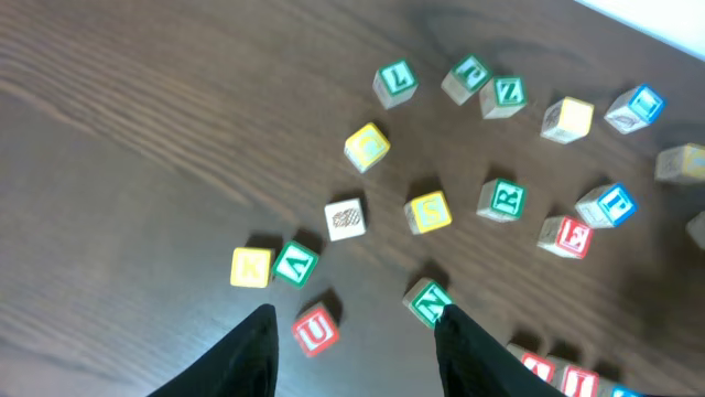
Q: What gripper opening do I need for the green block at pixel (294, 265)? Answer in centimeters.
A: 3.0 centimetres
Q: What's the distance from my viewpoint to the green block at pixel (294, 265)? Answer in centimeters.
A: 30.1 centimetres
